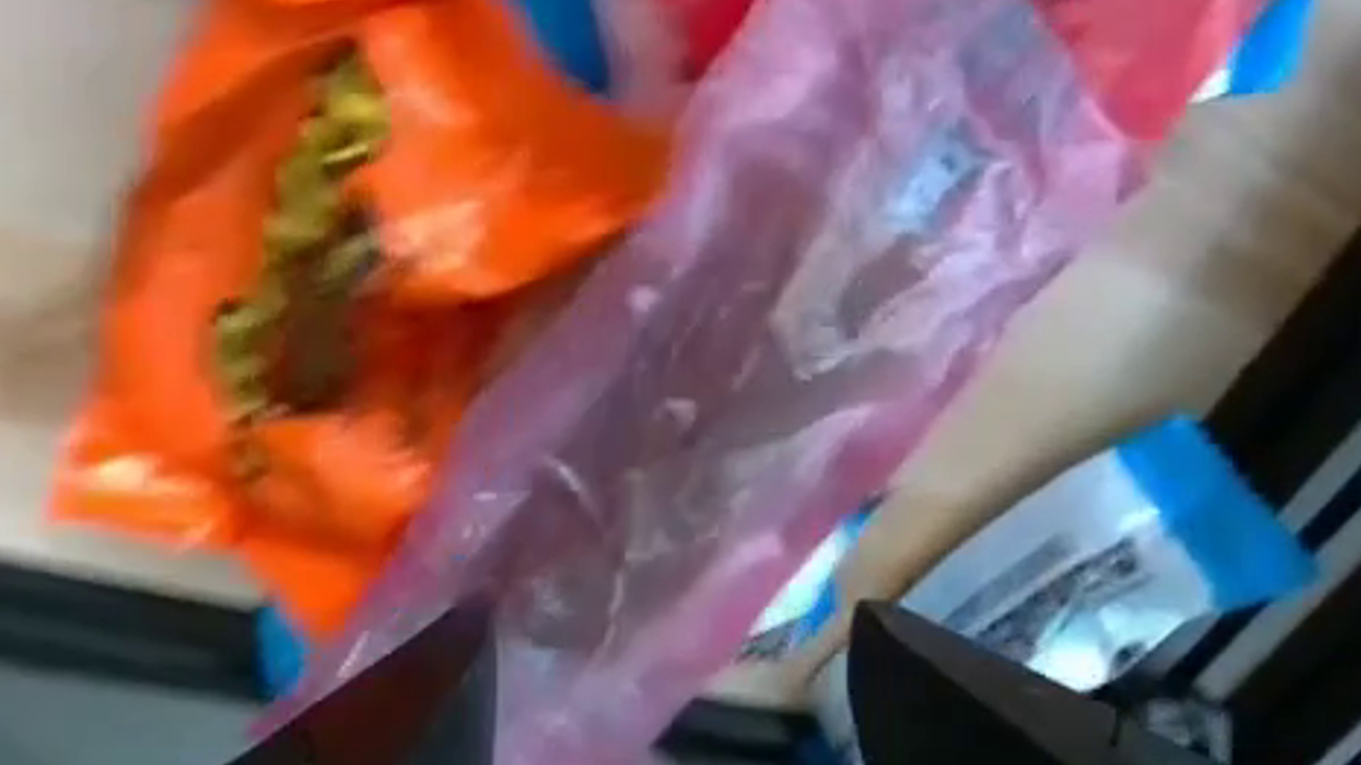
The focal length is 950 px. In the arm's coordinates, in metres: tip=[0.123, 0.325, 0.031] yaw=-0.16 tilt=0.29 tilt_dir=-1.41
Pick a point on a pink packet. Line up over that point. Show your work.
Pink packet: at (813, 451)
Where the gripper would land: (644, 454)
Error right in the image ~ 0.015 m
Error up in the image ~ 0.022 m
Image right, in the arm's axes = (cos(yaw), sin(yaw)) = (cos(-0.16), sin(-0.16)) = (0.987, -0.159)
Image up, in the arm's axes = (-sin(yaw), cos(yaw)) = (0.159, 0.987)
Move = error right * image right + error up * image up = 0.015 * (0.987, -0.159) + 0.022 * (0.159, 0.987) = (0.018, 0.019) m
Goal = tip + move = (0.123, 0.325) + (0.018, 0.019) = (0.141, 0.344) m
Distance to move = sqrt(0.018**2 + 0.019**2) = 0.026 m
Lined up before the move (within 0.02 m)? 0.026 >= 0.02, so no
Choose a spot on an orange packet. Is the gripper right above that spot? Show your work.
Orange packet: at (316, 305)
Where the gripper would land: (644, 454)
Error right in the image ~ -0.038 m
Error up in the image ~ 0.036 m
Image right, in the arm's axes = (cos(yaw), sin(yaw)) = (cos(-0.16), sin(-0.16)) = (0.987, -0.159)
Image up, in the arm's axes = (-sin(yaw), cos(yaw)) = (0.159, 0.987)
Move = error right * image right + error up * image up = -0.038 * (0.987, -0.159) + 0.036 * (0.159, 0.987) = (-0.032, 0.042) m
Goal = tip + move = (0.123, 0.325) + (-0.032, 0.042) = (0.091, 0.367) m
Distance to move = sqrt((-0.032)**2 + 0.042**2) = 0.053 m
Lined up (within 0.02 m)? 0.053 >= 0.02, so no
